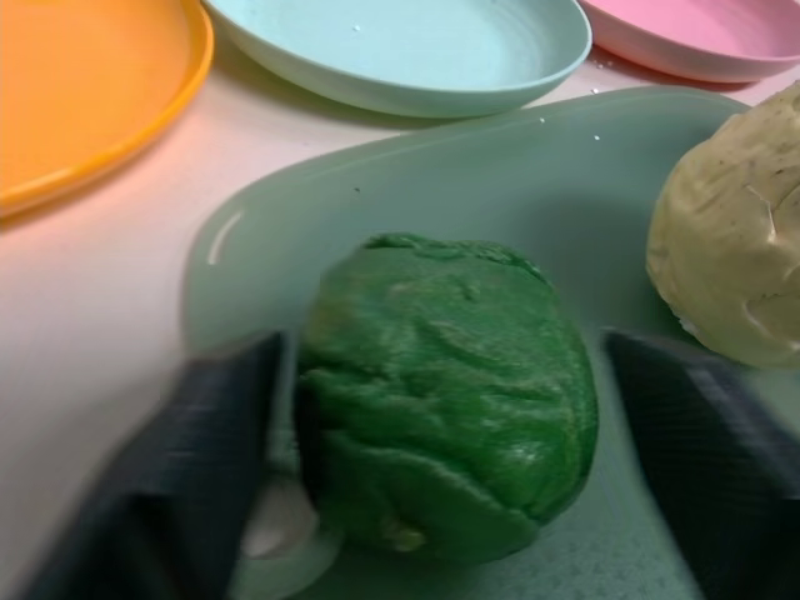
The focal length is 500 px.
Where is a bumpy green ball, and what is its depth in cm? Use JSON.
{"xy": [445, 389], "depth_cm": 7.5}
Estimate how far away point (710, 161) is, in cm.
13.0
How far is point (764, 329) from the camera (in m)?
0.126
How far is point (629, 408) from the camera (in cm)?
9.5
